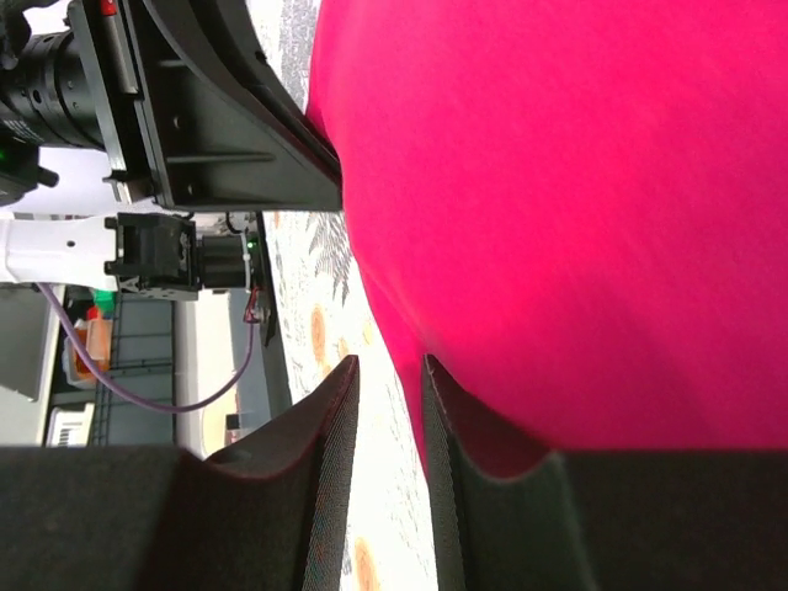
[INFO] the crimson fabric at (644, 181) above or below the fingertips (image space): Above
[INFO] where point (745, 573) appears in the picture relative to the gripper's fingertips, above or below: Below
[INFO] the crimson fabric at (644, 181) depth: 82 millimeters
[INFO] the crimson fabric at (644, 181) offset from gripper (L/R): Right by 44 millimeters
